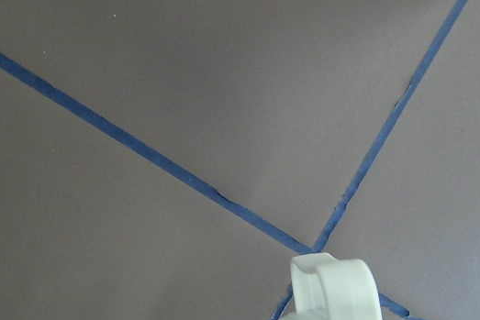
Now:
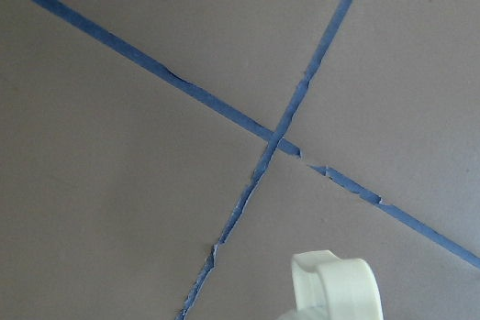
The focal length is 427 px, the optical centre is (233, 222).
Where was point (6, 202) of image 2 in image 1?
[60, 309]
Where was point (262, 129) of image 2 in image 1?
[300, 246]
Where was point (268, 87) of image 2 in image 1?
[308, 208]
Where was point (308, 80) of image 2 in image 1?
[346, 202]
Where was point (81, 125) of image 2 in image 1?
[135, 240]
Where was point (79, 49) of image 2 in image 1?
[140, 173]
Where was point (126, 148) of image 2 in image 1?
[173, 262]
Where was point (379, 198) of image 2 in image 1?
[408, 312]
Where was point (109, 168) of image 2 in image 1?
[157, 280]
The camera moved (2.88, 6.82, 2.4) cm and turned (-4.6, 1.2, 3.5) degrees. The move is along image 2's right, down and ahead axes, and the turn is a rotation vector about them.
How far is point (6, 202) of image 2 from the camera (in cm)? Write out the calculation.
In image 1: (60, 309)
Lens distortion: small
With the camera's turn undone = (60, 309) rotated by (4.6, -1.2, -3.5) degrees = (57, 285)
Disparity in y = 285 − 202 = 83 px
Pixels from centre = 285 − 222 = 63 px
Depth = (focal length × move down − pixels from centre × move ahead) ÷ disparity = (427 × 6.82 − 63 × 2.4) ÷ 83 = (2912.14 − 151.2) ÷ 83 = 2760.94 ÷ 83 = 33.3 cm
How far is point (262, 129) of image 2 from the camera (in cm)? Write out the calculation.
In image 1: (300, 246)
Lens distortion: small
With the camera's turn undone = (300, 246) rotated by (4.6, -1.2, -3.5) degrees = (291, 208)
Disparity in y = 208 − 129 = 79 px
Pixels from centre = 208 − 222 = -14 px
Depth = (focal length × move down − pixels from centre × move ahead) ÷ disparity = (427 × 6.82 − (-14) × 2.4) ÷ 79 = (2912.14 − (-33.6)) ÷ 79 = 2945.74 ÷ 79 = 37.3 cm
